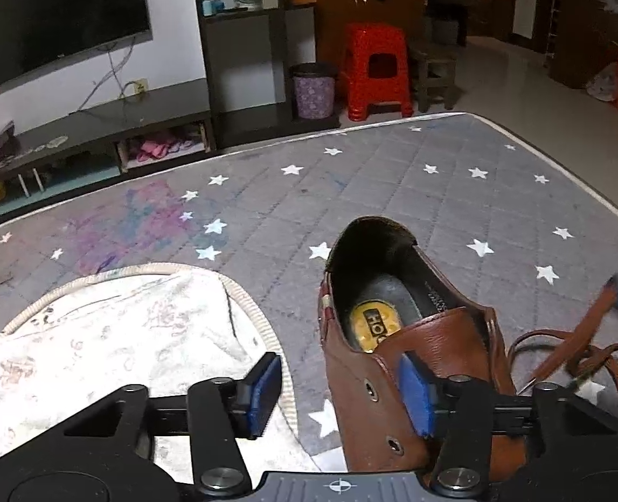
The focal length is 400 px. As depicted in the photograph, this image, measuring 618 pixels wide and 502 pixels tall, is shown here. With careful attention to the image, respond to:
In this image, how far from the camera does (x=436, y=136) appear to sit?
0.527 m

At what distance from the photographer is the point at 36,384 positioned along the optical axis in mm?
263

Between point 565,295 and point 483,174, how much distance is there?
20.1 cm

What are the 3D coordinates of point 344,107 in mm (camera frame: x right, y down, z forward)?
(185, -786, 2093)

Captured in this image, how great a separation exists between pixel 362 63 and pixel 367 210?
179.4cm

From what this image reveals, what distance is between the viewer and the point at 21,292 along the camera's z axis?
347mm

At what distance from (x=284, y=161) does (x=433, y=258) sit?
23.4 cm

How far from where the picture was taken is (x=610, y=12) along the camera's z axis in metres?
2.244

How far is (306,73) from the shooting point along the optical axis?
1.883m

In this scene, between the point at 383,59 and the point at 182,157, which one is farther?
the point at 383,59

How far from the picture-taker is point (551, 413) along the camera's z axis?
7.0 centimetres

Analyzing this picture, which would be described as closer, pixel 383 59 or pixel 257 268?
pixel 257 268

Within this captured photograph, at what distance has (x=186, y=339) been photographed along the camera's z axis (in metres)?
0.295

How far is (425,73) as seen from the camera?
200.7 cm

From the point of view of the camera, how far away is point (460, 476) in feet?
0.187

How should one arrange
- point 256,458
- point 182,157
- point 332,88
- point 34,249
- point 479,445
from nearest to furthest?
1. point 479,445
2. point 256,458
3. point 34,249
4. point 182,157
5. point 332,88

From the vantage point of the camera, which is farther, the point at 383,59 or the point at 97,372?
the point at 383,59

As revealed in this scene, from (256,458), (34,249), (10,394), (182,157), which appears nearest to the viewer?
(256,458)

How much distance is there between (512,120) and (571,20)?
1480 mm

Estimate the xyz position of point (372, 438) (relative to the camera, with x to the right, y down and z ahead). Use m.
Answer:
(0.029, 0.089, 0.175)

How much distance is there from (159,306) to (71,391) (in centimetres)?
10.6

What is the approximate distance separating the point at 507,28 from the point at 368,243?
195.13 inches

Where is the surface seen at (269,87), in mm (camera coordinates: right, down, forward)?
(-234, -930, 2151)
